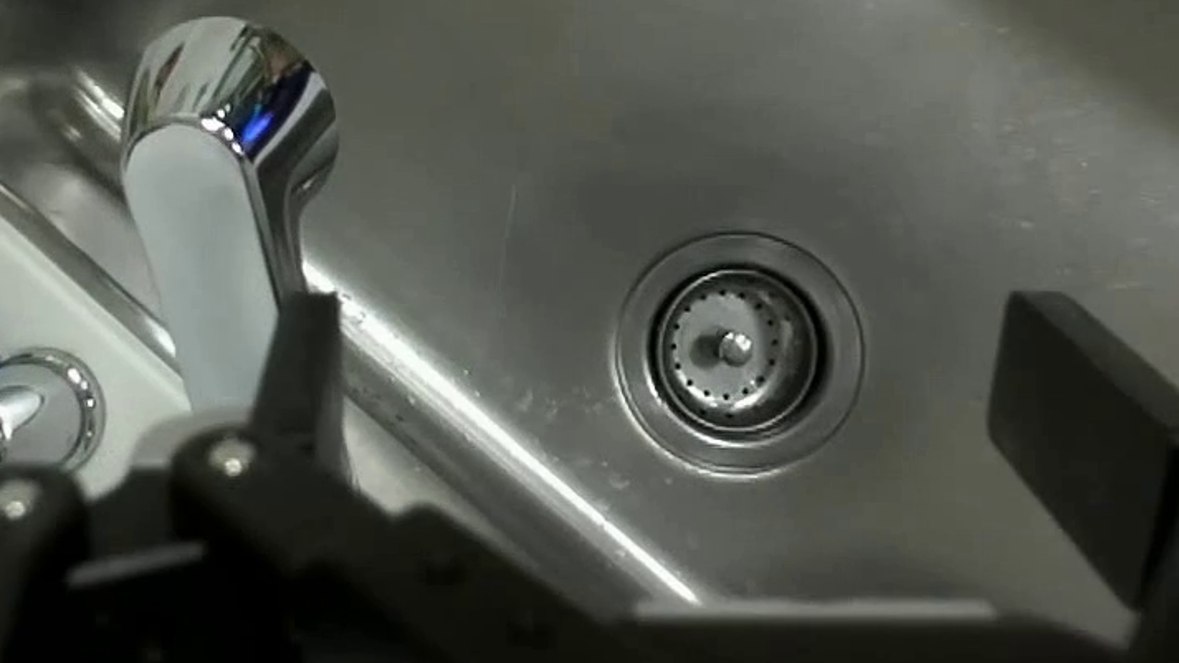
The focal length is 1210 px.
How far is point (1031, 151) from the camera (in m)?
0.56
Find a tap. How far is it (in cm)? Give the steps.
Location: (232, 118)
Opposite edges: (177, 366), (254, 27)
Span in the image = √((254 − 177)² + (366 − 27)²) = 348 px
Physical span ≈ 9.1 cm
Distance = focal length × physical span / span in the image = 1210 × 9.1 / 348 = 31.6 cm
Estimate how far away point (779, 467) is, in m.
0.59
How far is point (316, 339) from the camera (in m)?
0.14
